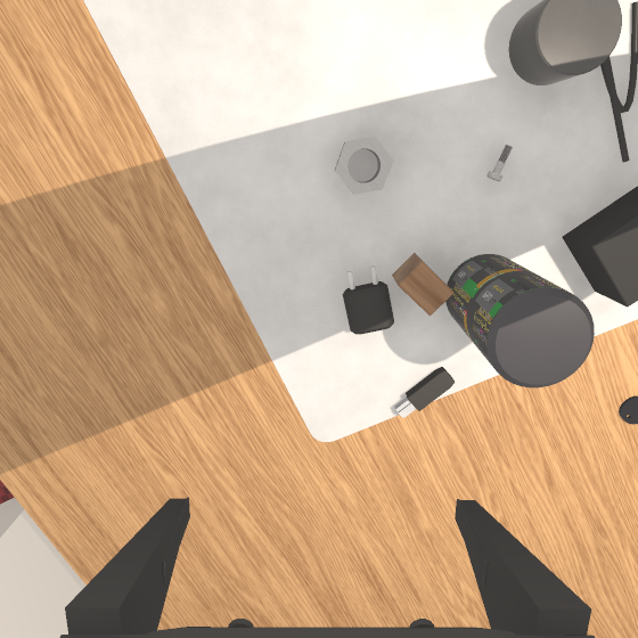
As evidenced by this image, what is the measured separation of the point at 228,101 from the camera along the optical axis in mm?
388

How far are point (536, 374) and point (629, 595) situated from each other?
372 mm

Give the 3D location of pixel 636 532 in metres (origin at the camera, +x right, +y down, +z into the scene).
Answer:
(0.312, 0.210, 0.503)

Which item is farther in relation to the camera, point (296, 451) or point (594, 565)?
point (594, 565)

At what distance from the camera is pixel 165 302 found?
1.432 ft

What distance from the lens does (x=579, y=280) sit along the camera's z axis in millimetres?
427

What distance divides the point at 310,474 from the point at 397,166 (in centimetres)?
28.8

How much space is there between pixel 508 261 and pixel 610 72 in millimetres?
154

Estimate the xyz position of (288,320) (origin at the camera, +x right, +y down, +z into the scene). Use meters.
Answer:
(-0.026, 0.001, 0.439)

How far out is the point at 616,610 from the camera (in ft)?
1.748

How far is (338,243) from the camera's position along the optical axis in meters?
0.419

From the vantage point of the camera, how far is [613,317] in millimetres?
436

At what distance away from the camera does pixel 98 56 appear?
38.0cm

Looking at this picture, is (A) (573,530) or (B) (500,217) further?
(A) (573,530)

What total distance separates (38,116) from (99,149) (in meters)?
0.050

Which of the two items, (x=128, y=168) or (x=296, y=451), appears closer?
(x=128, y=168)

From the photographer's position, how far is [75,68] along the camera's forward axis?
38.3 cm
